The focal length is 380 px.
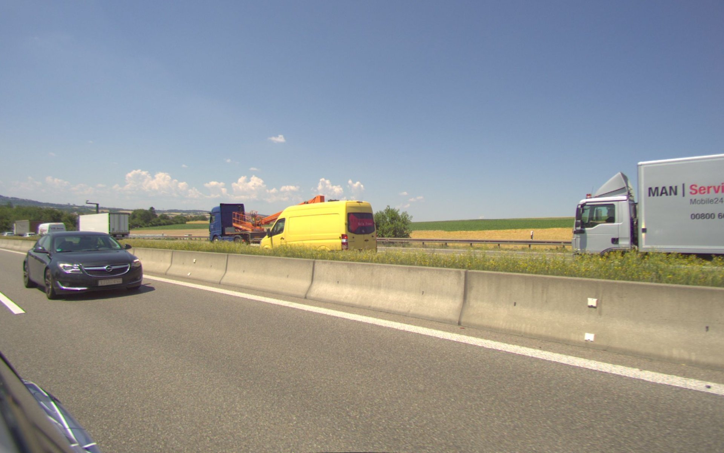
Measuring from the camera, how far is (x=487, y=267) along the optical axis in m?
6.88

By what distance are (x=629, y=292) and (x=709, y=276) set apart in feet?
3.60

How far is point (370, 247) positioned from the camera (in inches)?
496

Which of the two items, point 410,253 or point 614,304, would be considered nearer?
point 614,304

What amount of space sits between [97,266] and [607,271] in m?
13.0

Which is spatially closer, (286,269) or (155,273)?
(286,269)

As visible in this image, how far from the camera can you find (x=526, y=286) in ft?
16.9

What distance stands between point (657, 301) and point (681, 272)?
104 cm

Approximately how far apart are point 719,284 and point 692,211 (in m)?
7.94

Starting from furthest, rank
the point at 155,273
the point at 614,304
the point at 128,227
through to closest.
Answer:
the point at 128,227, the point at 155,273, the point at 614,304

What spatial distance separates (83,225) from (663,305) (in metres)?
72.2

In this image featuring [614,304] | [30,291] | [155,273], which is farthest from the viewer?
[155,273]

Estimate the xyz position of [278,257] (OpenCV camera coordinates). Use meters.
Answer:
(-2.10, 0.84, 10.09)

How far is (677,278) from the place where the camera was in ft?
15.0

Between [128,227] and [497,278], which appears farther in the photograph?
[128,227]

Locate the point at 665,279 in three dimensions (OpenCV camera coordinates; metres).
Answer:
(4.15, 0.71, 5.04)

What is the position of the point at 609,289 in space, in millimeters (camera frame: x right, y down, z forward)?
(3094, 765, 4607)

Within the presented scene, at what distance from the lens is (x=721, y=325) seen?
12.8 ft

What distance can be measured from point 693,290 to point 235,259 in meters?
9.10

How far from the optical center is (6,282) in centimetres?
1155

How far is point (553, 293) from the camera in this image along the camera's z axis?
4.97 metres

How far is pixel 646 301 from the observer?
4316 millimetres

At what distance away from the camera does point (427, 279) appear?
6219 millimetres
